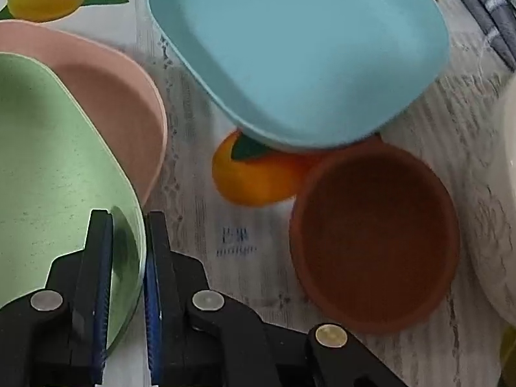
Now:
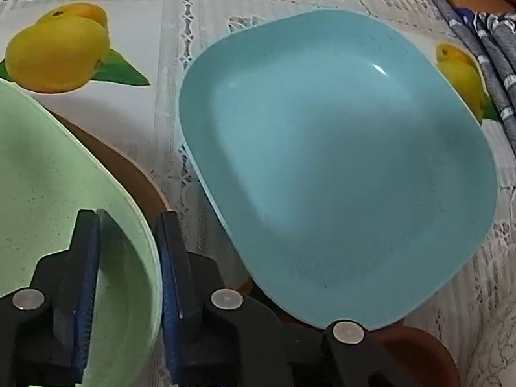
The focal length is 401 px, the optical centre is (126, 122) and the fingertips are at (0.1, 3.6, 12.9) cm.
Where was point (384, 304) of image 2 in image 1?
[355, 127]
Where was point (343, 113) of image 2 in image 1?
out of view
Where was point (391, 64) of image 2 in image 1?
out of view
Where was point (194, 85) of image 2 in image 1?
out of view
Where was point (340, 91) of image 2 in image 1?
out of view
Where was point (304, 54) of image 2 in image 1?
out of view
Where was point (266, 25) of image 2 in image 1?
out of view
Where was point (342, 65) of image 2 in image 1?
out of view
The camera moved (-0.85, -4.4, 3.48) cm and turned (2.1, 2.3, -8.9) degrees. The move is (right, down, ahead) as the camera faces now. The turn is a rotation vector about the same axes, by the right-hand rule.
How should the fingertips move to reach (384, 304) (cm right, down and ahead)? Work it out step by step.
Same point in image 1: (355, 127)
Lens distortion: too large to triangulate
Estimated depth ≈ 11.0 cm
Right of the camera ≈ 9.2 cm
Down from the camera ≈ 6.5 cm
From the fingertips = (right, down, depth) − fingertips = (9.2, 6.5, 11.0) − (0.1, 3.6, 12.9) = (9.1, 2.9, -1.9) cm
Between the fingers? no
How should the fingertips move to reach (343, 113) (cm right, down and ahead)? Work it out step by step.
Same point in image 1: out of view, so can't triangulate
Estimated depth ≈ 17.5 cm
Right of the camera ≈ 10.6 cm
Down from the camera ≈ -0.4 cm
From the fingertips = (right, down, depth) − fingertips = (10.6, -0.4, 17.5) − (0.1, 3.6, 12.9) = (10.5, -4.0, 4.6) cm
Between the fingers? no
